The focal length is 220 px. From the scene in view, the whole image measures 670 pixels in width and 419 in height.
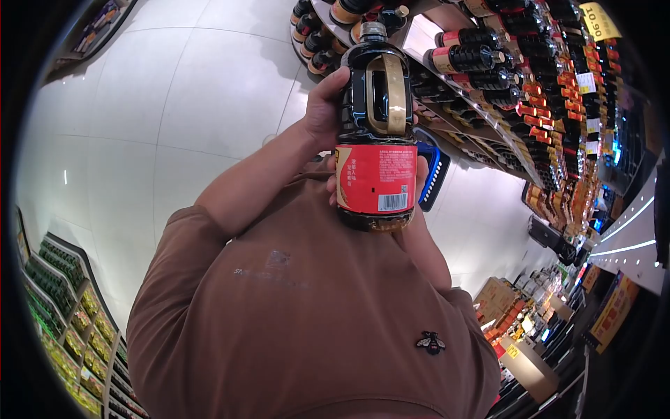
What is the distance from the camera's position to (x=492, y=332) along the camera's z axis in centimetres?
264.3

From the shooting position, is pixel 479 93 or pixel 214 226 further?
pixel 479 93

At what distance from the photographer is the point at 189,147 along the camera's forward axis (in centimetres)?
111.1

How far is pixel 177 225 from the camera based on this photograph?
8.47 inches

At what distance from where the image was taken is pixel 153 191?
1.183m

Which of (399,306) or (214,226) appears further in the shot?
(214,226)

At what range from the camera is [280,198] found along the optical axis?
374 millimetres

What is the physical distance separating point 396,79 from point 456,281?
14.784 feet

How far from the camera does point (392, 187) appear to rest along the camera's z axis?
217mm

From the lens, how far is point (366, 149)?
0.208m

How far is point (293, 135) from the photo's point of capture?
0.271 m

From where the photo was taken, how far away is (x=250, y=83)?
1.095 metres

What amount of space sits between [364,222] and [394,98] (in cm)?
13.5

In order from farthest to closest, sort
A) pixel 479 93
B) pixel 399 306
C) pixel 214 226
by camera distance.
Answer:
pixel 479 93 → pixel 214 226 → pixel 399 306

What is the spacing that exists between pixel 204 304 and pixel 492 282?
22.208 feet

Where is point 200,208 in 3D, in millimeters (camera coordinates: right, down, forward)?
(-203, -10, 256)

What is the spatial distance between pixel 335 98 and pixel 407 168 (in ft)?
0.387

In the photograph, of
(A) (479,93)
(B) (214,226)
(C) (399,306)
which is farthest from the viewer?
(A) (479,93)

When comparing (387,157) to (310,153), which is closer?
(387,157)

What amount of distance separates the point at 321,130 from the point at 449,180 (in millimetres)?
2225

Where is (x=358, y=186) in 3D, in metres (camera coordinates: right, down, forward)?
(0.016, -0.030, 0.223)

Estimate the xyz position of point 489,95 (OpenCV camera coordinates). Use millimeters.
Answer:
(524, -428, 546)

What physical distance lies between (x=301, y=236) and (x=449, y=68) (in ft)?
2.234
